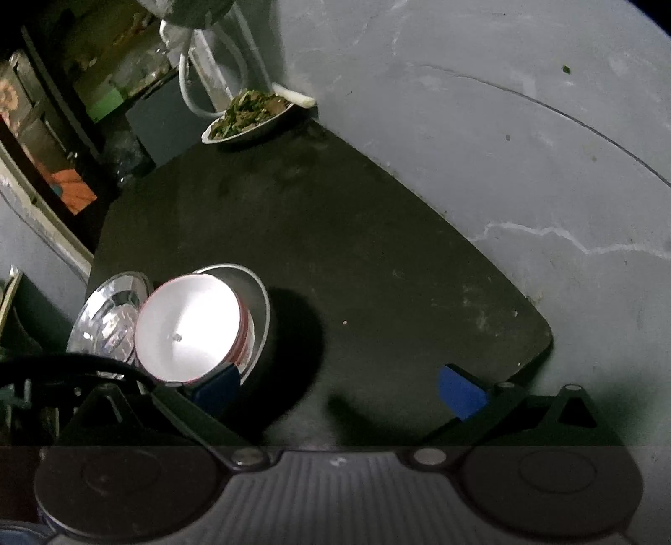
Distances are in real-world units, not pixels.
Input: What distance is there between point <279, 284> and point <441, 232>?
Output: around 15.9 cm
Input: So which is further, point <279, 284> or point <367, 374>?
Output: point <279, 284>
Input: How far are point <150, 149> and point <367, 374> from each other?
Output: around 134.5 cm
Input: For this image, determine the depth of point <318, 345>.
Output: around 24.2 cm
